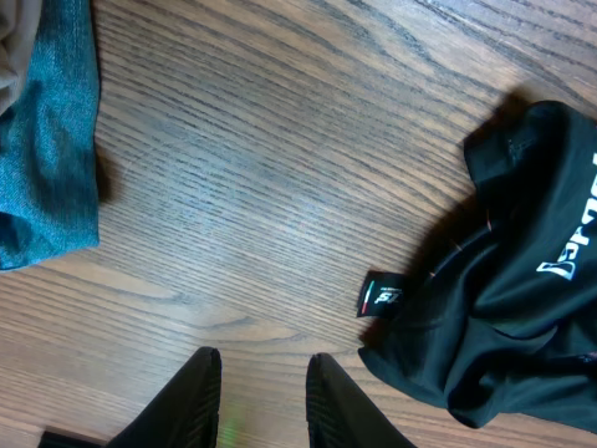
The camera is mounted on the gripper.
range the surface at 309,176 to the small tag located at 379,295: 76 mm
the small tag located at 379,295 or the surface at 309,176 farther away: the small tag located at 379,295
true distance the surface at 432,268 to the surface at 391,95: 78 mm
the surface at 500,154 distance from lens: 150 mm
